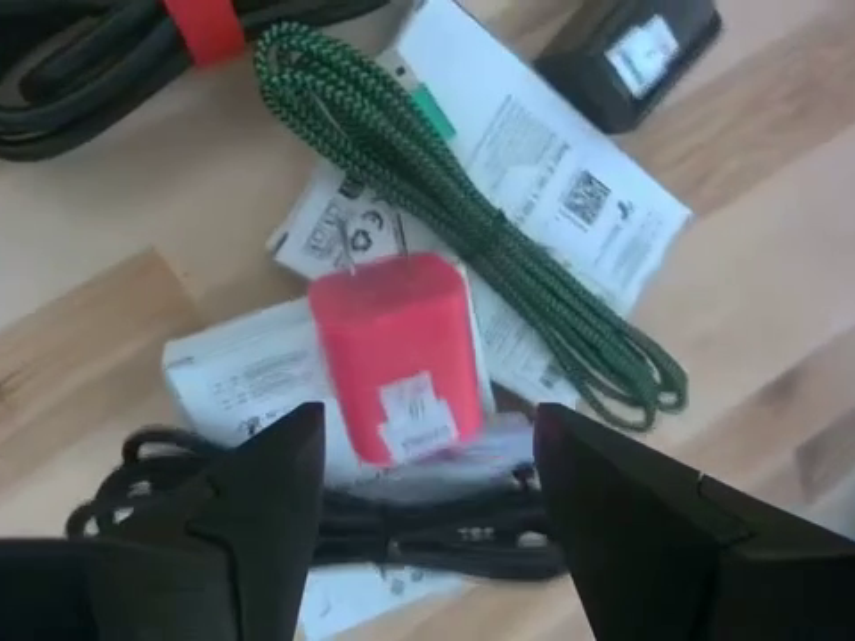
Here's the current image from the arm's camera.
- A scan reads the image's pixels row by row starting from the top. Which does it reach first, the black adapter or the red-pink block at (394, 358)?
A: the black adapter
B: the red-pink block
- A
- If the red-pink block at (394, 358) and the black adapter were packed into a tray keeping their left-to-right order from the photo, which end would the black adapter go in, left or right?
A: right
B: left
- A
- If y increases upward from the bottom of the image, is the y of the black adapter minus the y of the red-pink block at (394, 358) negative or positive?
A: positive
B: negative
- A
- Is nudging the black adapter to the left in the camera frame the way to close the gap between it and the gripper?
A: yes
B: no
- A
